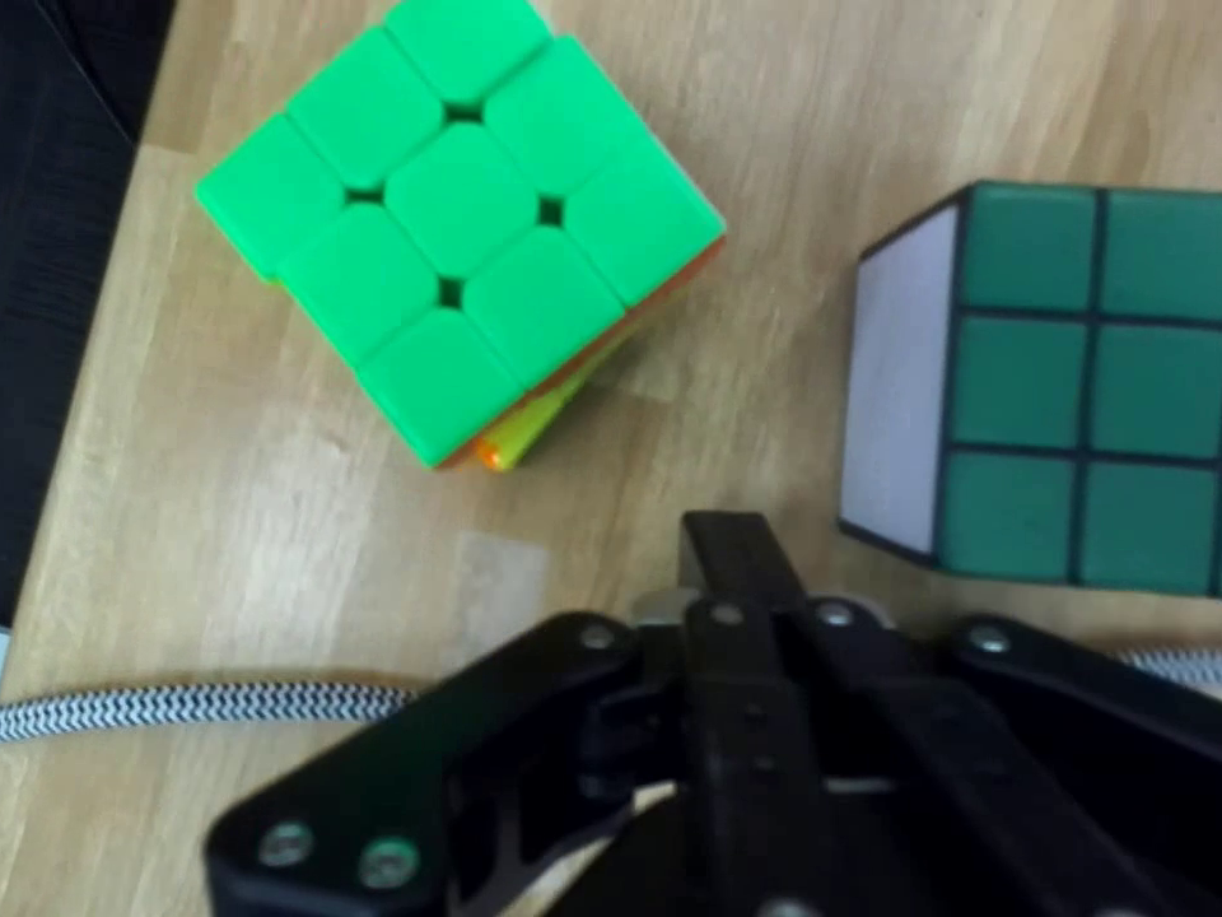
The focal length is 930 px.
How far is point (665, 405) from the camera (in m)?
0.184
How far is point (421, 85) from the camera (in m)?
0.127
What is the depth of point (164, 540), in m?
0.190
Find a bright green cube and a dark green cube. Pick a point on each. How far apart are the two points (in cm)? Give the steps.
Bright green cube: pixel (462, 229), depth ≈ 12.9 cm
Dark green cube: pixel (1156, 387), depth ≈ 12.6 cm
Offset across the image ≈ 9.6 cm
Depth offset = 12.9 - 12.6 = 0.3 cm
Total distance = sqrt(offset across the image^2 + depth offset^2) = sqrt(9.6^2 + 0.3^2) = 9.6 cm
